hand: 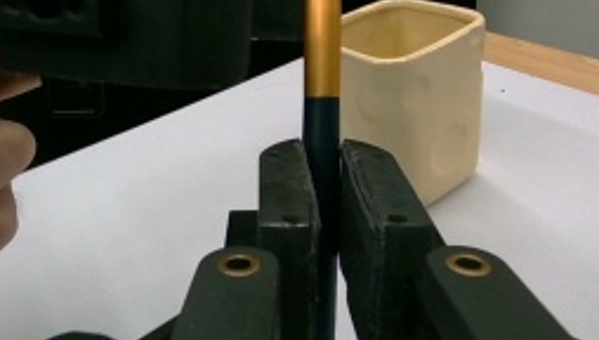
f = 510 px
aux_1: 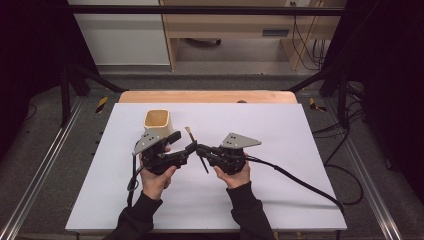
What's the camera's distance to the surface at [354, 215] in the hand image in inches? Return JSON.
{"result_in": 3.3}
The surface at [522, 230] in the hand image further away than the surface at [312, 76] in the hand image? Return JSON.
{"result": true}
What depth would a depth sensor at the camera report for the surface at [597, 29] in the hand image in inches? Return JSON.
{"result_in": 53.8}
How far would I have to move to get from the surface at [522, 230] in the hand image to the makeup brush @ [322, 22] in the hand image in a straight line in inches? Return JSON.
{"result_in": 10.0}
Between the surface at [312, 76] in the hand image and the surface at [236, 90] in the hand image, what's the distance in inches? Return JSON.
{"result_in": 17.2}
